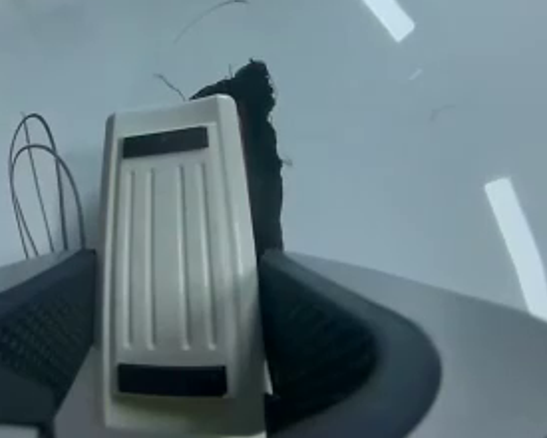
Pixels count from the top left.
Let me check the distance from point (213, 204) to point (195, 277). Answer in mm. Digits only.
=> 23
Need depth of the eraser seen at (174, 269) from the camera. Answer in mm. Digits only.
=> 90
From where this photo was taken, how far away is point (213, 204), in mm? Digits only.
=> 96
